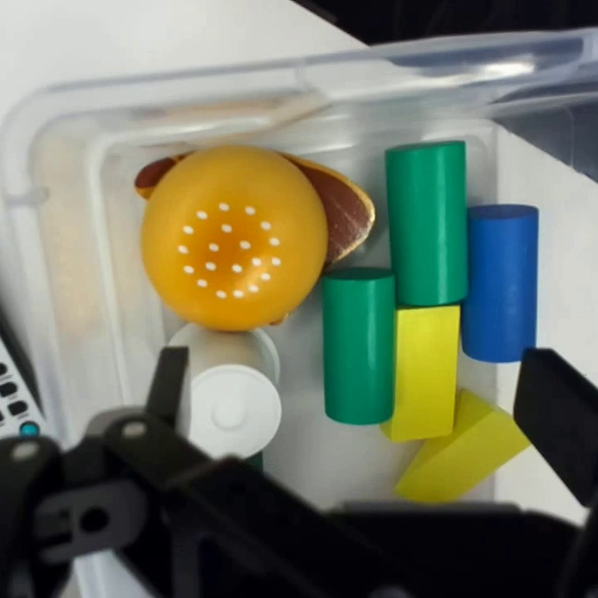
Find the true width of the blue cylinder. Report lengths in meters. Reply in plain English.
Answer: About 0.026 metres, judging by the image.
The blue cylinder length in meters? Reply in plain English.
Answer: Maybe 0.064 metres.
What's the camera depth reading for the toy bun in meters? Reply in plain English.
Answer: 0.210 metres, roughly.
